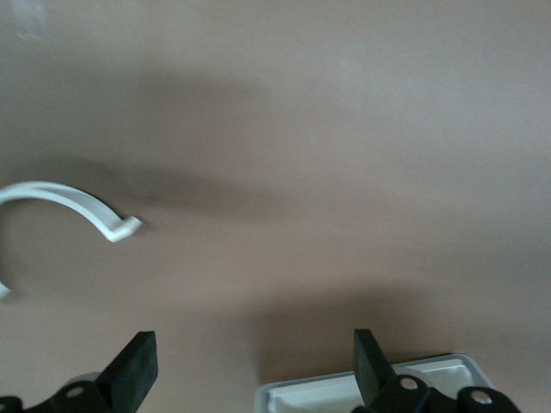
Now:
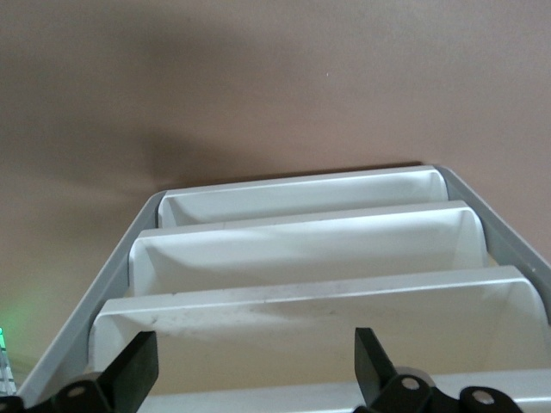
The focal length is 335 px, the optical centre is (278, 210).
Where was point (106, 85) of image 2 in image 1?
[237, 327]
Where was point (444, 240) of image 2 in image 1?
out of view
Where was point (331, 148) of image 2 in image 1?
[387, 351]
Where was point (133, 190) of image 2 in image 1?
[242, 387]
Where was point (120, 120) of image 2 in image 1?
[242, 345]
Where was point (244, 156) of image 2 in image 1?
[326, 360]
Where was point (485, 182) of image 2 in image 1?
[496, 363]
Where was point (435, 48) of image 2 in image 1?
[453, 294]
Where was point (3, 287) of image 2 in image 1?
out of view
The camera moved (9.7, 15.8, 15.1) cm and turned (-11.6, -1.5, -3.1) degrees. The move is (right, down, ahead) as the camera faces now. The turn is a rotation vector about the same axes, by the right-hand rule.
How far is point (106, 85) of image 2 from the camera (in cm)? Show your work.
Match in image 1: (237, 327)
Lens distortion: small
Without the rotation = (237, 327) rotated by (11.6, 1.5, 3.1) degrees = (243, 253)
Disparity in y = 253 - 85 = 168 px
Pixels from centre = 253 - 210 = 43 px
Depth = (focal length * move down - pixels from centre * move ahead) / disparity = (335 * 15.8 - 43 * 15.1) / 168 = (5293 - 649.3) / 168 = 4643.7 / 168 = 27.6 cm
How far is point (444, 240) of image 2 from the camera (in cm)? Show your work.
Match in image 1: out of view, so can't triangulate
Depth ~ 24.3 cm
